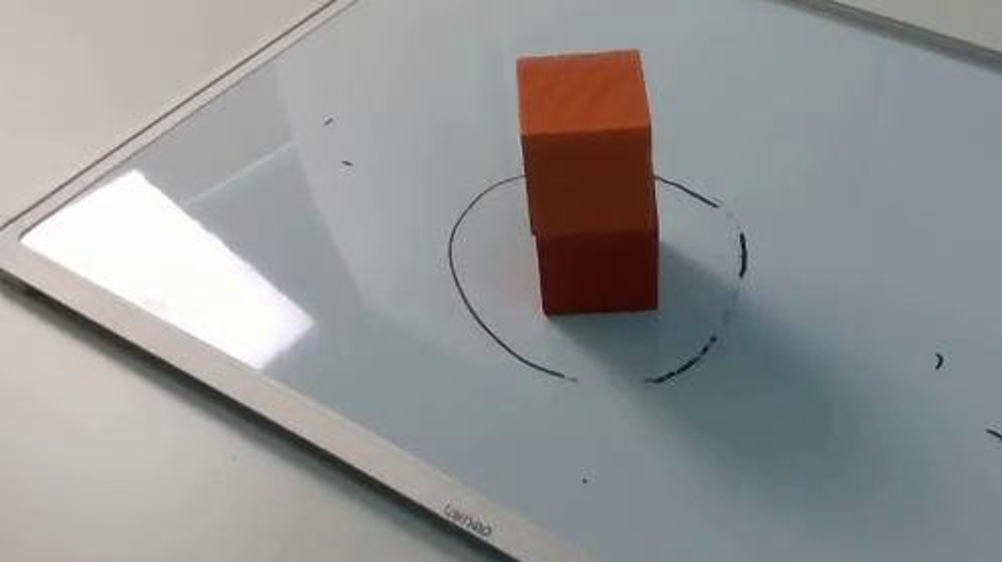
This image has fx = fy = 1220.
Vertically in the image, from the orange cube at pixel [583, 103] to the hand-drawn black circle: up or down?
down

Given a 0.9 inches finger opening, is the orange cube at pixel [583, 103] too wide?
yes

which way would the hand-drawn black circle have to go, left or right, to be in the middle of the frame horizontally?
left

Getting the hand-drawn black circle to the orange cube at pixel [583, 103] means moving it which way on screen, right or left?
left

